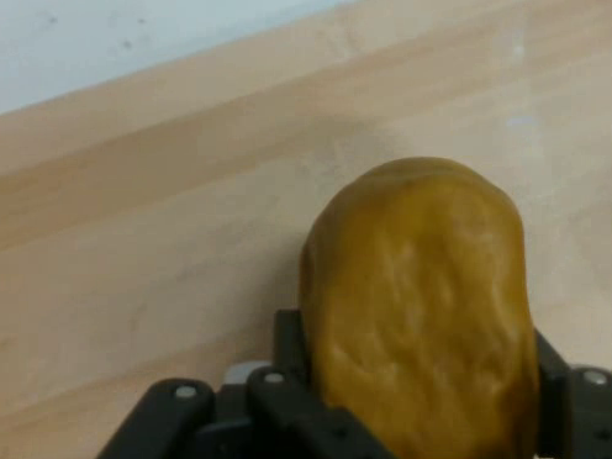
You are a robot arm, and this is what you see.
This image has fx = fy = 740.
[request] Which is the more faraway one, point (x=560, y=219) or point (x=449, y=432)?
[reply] I think point (x=560, y=219).
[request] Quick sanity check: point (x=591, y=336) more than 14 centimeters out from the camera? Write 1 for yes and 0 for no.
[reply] 1
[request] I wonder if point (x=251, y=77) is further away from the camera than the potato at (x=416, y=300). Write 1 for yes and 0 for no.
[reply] 1
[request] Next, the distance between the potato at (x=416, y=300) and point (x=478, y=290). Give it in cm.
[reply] They're about 1.2 centimeters apart.
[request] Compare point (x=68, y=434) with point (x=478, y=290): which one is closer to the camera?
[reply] I'd say point (x=478, y=290).
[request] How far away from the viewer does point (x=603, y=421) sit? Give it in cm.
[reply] 11.7 centimeters, roughly.
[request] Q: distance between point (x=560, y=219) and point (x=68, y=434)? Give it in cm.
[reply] Close to 16.6 centimeters.
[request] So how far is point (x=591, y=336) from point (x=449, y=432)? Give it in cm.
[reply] ~11.4 centimeters
